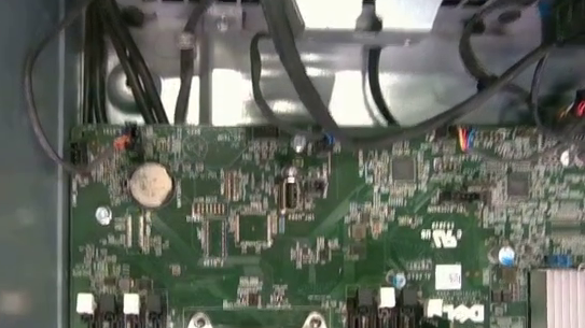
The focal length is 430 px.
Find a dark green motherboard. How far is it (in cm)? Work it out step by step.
Pixel: (387, 275)
Edge pixels: (70, 293), (551, 294)
Size in the image = √((551 − 70)² + (294 − 293)²) = 481 px
Physical size ≈ 23.1 cm
Distance from the camera = focal length × physical size ÷ size in the image = 430 × 23.1 ÷ 481 = 20.7 cm
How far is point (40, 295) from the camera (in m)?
0.181
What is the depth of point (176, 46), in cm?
22.5
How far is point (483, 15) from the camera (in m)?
0.212
